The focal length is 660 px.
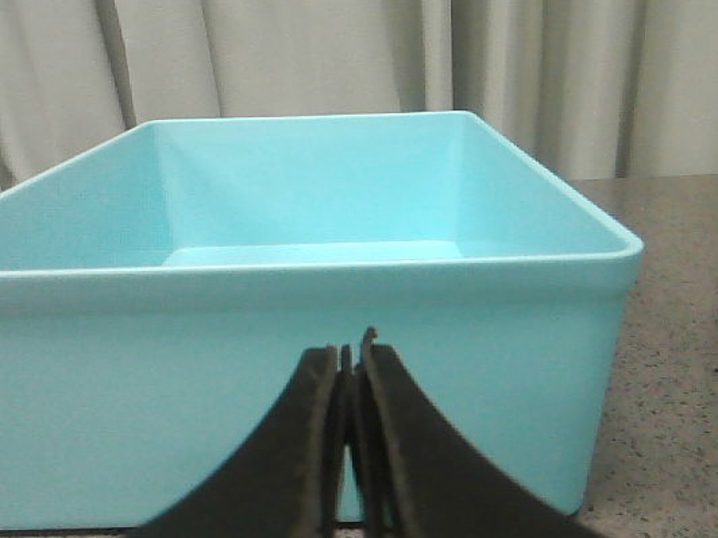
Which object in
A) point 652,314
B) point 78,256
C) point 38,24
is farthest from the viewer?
point 38,24

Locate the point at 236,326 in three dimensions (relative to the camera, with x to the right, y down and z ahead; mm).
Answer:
(-36, 17, 196)

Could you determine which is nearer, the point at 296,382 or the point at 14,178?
the point at 296,382

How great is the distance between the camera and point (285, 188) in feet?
1.60

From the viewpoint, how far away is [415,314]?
194 mm

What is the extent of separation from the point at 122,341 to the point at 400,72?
52.1cm

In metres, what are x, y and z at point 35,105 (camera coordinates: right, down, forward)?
(-0.313, -0.158, 0.633)

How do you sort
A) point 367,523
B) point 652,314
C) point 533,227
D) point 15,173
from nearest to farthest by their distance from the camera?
point 367,523
point 533,227
point 652,314
point 15,173

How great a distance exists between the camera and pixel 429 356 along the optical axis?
0.661 ft

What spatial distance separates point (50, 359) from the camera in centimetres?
20.1

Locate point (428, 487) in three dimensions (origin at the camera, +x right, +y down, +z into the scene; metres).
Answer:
(0.007, 0.023, 0.072)

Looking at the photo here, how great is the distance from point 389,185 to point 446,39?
0.770 ft

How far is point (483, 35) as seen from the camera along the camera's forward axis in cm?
66.3

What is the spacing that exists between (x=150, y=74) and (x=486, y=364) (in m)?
0.52

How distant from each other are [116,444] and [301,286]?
0.08 metres

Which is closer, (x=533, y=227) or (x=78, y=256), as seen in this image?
(x=533, y=227)

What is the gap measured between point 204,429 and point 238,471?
0.476 feet

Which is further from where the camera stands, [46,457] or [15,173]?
[15,173]

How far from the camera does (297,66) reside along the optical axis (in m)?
0.64

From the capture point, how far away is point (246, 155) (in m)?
0.48

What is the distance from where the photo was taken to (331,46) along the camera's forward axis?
628 mm

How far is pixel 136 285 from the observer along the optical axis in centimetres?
18.9

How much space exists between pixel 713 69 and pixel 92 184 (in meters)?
0.59
